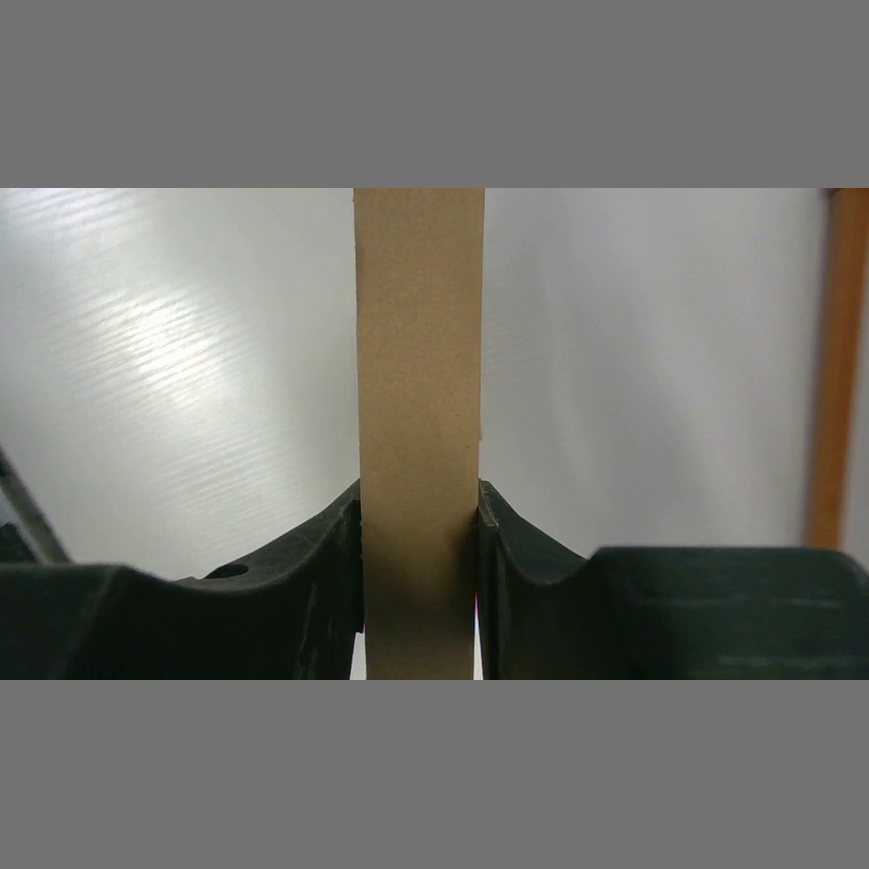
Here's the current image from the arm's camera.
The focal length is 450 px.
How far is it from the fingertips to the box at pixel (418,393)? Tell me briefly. 2.0 inches in a straight line.
